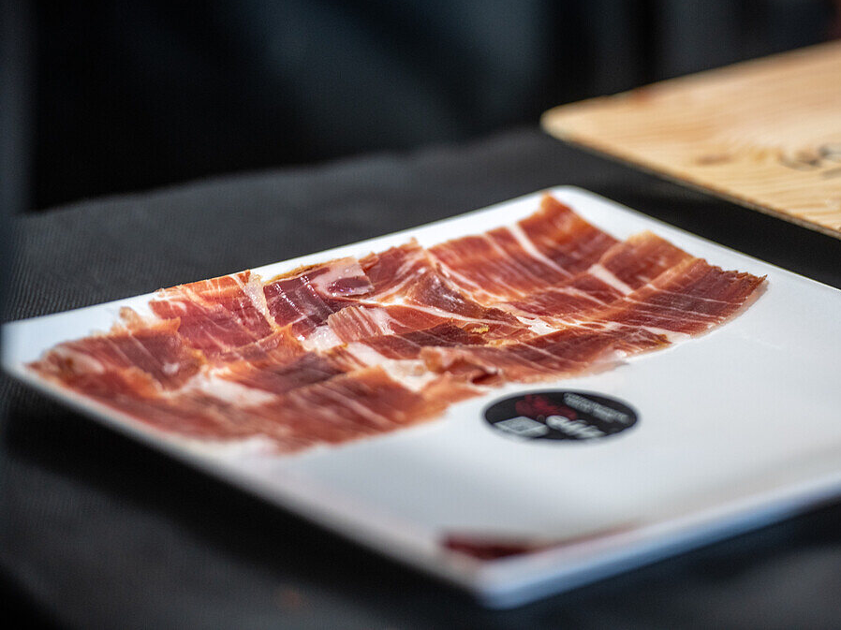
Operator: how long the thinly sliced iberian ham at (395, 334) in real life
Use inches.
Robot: 8.3in.
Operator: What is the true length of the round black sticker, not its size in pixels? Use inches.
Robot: 1.5in.
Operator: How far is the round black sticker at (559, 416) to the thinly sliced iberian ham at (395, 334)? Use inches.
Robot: 3.1in.
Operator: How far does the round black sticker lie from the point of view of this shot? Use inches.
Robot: 17.2in.
